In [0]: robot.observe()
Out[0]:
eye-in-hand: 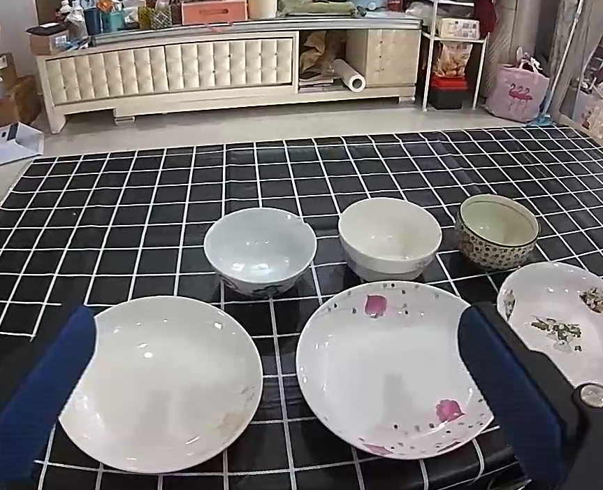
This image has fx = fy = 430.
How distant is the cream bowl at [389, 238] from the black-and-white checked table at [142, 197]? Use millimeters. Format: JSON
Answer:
{"value_mm": 337}
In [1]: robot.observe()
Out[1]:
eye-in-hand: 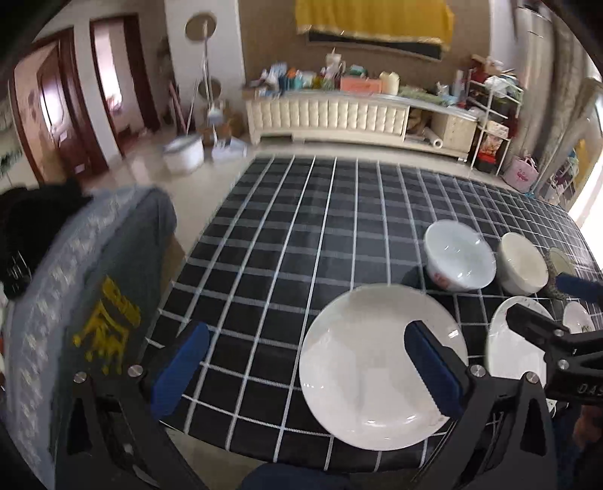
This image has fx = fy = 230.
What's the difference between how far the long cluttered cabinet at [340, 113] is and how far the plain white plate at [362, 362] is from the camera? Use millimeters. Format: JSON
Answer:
{"value_mm": 1131}
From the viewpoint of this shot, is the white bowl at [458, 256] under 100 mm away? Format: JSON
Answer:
{"value": false}
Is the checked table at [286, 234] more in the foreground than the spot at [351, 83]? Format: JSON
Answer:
{"value": true}
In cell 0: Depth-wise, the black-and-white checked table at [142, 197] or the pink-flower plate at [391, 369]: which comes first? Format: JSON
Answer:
{"value": "pink-flower plate"}
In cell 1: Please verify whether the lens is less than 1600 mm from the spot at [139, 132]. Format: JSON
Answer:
{"value": false}
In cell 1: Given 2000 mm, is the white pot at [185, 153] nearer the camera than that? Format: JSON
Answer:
{"value": true}
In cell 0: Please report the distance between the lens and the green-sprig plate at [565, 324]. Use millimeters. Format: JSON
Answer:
{"value_mm": 397}
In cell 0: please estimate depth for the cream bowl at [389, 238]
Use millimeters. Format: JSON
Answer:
{"value_mm": 490}
